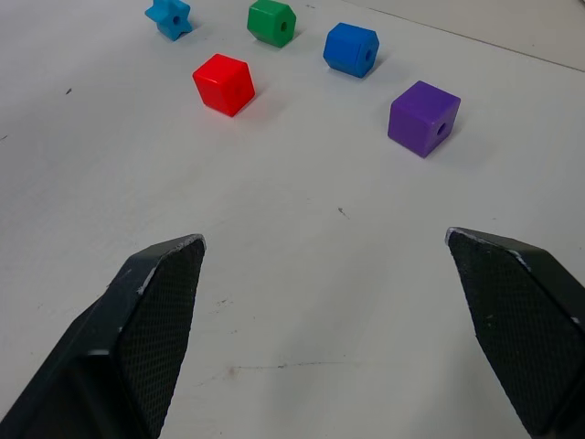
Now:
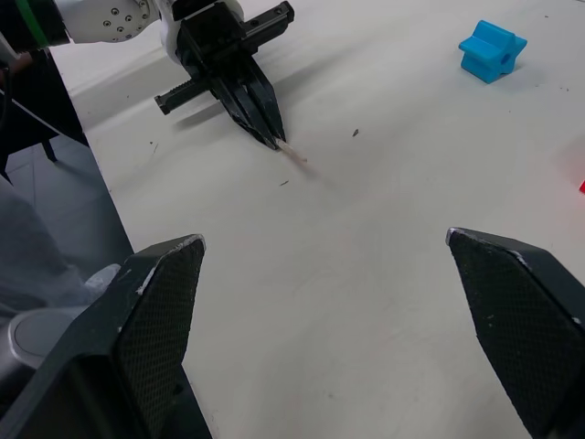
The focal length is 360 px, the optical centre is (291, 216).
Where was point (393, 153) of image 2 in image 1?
[87, 101]
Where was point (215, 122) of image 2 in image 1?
out of view
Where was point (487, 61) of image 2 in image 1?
[162, 22]
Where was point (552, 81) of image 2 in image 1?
[218, 34]
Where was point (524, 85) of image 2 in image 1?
[199, 39]
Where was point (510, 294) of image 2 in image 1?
on the gripper
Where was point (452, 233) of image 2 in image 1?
on the gripper
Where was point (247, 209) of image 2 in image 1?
out of view
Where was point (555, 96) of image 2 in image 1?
[215, 44]
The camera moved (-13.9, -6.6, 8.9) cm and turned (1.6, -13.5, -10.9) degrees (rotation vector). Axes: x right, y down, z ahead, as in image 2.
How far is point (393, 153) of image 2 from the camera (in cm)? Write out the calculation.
Match in image 1: (87, 101)
Lens distortion: small
Without the rotation = (87, 101) rotated by (-1.6, 13.5, 10.9) degrees = (209, 96)
Parallax in x = 209 - 393 = -184 px
Pixels from centre = 209 - 291 = -82 px
Depth = (focal length × move right - pixels from centre × move ahead) / parallax = (360 × (-13.9) - (-82) × 8.9) / (-184) = (-5004 - (-729.8)) / (-184) = -4274.2 / (-184) = 23.2 cm
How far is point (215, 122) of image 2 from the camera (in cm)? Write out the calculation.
Match in image 1: out of view, so can't triangulate
Estimated depth ≈ 28.5 cm
